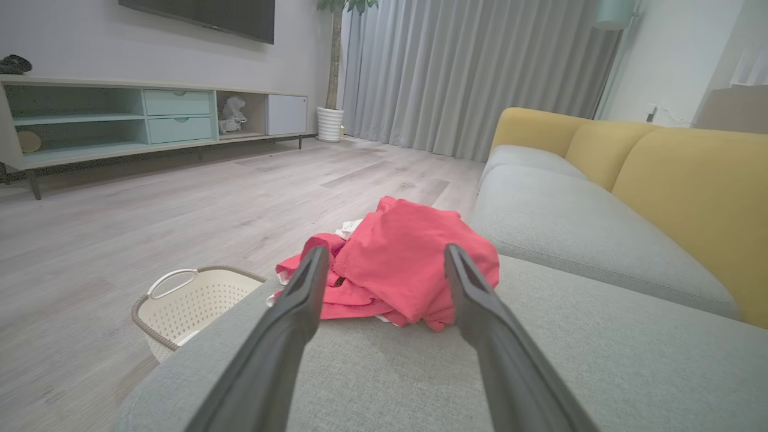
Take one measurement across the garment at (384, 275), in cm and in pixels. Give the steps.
Physical size ≈ 16.3 cm
Endpoints: (335, 318), (458, 214)
Size in the image = sqrt((458 - 335)^2 + (318 - 214)^2) = 161 px
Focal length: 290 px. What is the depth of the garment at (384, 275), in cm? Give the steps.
Distance from the camera = focal length * physical size / size in the image = 290 * 16.3 / 161 = 29.4 cm
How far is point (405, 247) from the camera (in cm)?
28.7
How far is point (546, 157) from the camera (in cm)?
212.0
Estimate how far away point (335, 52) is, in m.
3.179
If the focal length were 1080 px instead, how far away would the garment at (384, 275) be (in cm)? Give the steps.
Distance from the camera = focal length * physical size / size in the image = 1080 * 16.3 / 161 = 109.3 cm
